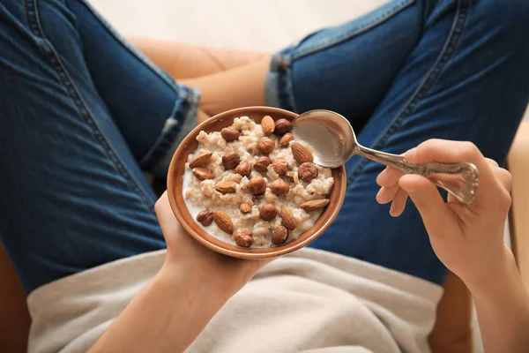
The distance from the camera to the brown ceramic bowl at (217, 243) comes out to 55.3 centimetres.
The distance from the camera to the spoon at (346, 146) comes out to 58.5 centimetres.
The distance from the camera to the spot at pixel (177, 204) comes out to 56.6 centimetres.
